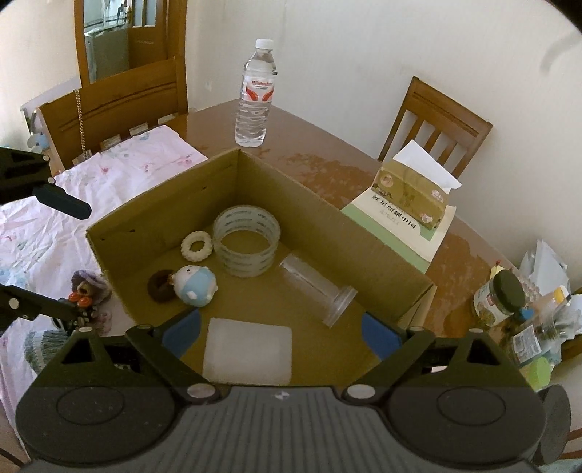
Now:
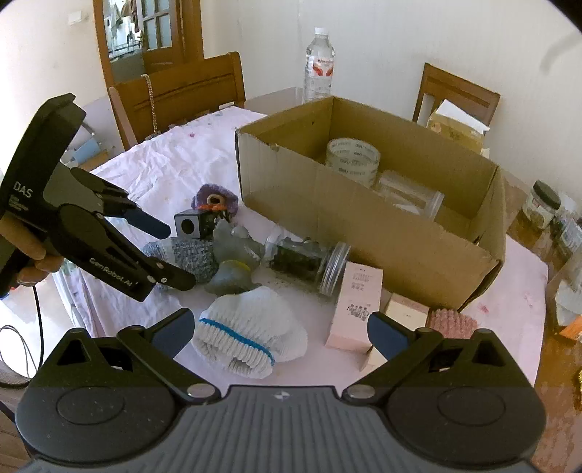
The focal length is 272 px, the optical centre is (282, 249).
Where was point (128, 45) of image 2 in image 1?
[118, 17]
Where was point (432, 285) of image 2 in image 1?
hidden
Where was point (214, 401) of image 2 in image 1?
on the gripper
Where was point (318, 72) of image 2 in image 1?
[252, 97]
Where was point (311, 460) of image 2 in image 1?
on the gripper
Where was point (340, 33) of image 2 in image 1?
[326, 32]
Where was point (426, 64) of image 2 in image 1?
[415, 78]
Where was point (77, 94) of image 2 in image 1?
[47, 73]
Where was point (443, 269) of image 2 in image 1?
hidden
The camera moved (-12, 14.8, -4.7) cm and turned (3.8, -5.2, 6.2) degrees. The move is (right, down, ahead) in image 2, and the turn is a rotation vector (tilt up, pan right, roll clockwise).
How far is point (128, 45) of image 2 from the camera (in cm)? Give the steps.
In image 1: (118, 17)
Lens distortion: too large to triangulate
Depth by eye ~ 216.7 cm
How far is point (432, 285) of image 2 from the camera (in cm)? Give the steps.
In image 1: hidden, so can't triangulate
Depth by eye ~ 21.7 cm
